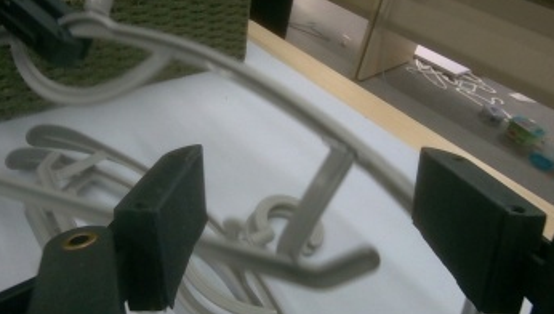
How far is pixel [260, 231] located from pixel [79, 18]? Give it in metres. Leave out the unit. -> 0.20
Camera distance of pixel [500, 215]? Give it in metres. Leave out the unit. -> 0.07
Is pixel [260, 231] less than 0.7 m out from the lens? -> yep
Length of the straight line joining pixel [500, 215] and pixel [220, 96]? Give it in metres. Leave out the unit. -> 0.42
